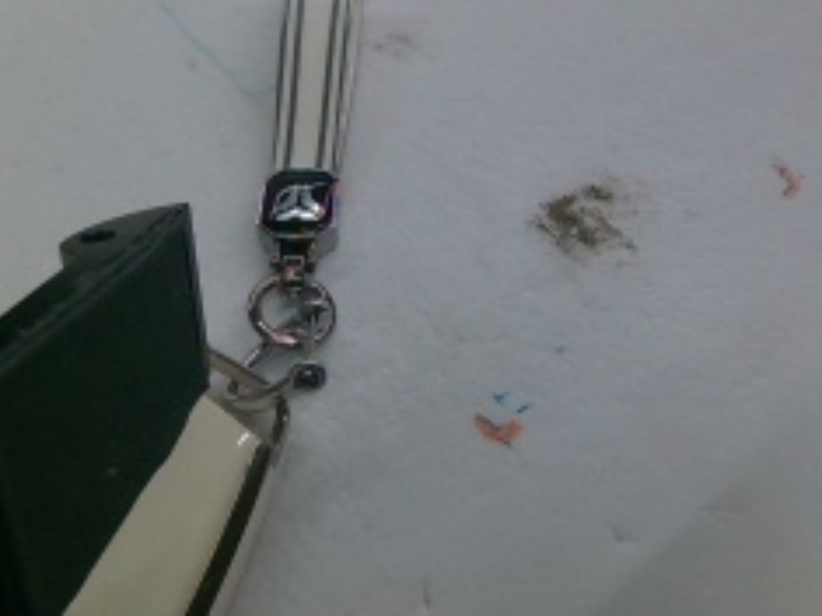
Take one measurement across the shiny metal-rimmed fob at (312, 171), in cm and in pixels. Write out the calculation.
Actual span ≈ 1.5 cm
Endpoints: (273, 168), (339, 174)
Apparent span = √((339 - 273)² + (174 - 168)²) = 66 px
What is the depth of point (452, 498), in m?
0.14
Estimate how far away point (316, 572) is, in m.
0.13
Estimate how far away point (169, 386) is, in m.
0.09
